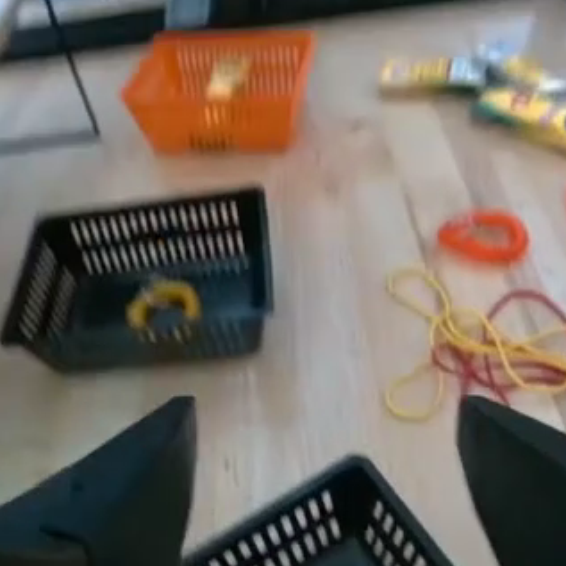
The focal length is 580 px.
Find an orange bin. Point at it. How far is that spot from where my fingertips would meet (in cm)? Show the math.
Where the fingertips would meet: pixel (326, 416), depth ≈ 11.0 cm
Orange bin: pixel (186, 122), depth ≈ 49.5 cm
Forward = object depth - fingertip depth = 49.5 - 11.0 = 38.5 cm
Right of the fingertips ≈ -8.4 cm
Down from the fingertips ≈ -18.4 cm
Distance = √(forward² + right² + down²) = √(38.5² + (-8.4)² + (-18.4)²) = 43.5 cm
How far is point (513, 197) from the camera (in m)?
0.432
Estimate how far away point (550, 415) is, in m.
0.315
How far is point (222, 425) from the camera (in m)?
0.335
